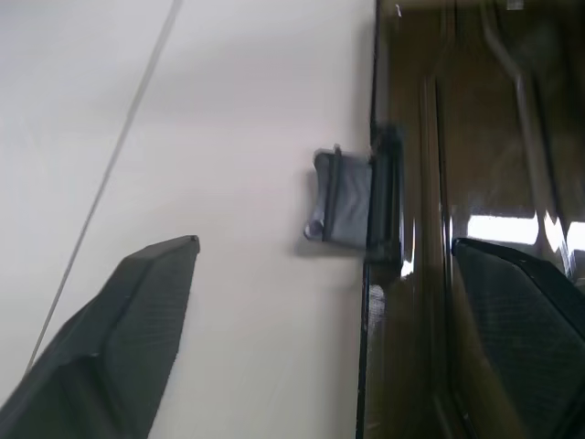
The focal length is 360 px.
Which is farther away in this picture, the point at column 160, row 286 or the point at column 98, row 174?
Answer: The point at column 98, row 174.
Which is farther away in this picture, the point at column 155, row 64 or the point at column 562, row 156?
Answer: The point at column 155, row 64.
Which is farther away in this picture, the point at column 494, row 236 or the point at column 252, row 219?
Answer: The point at column 252, row 219.
How far do you reckon the point at column 401, row 193 is from the point at column 155, row 64? Give it in centimetres.
Answer: 13.6 centimeters.
Need depth of the point at column 401, row 193 from the camera. Give it in centimetres.
Answer: 11.7 centimeters.
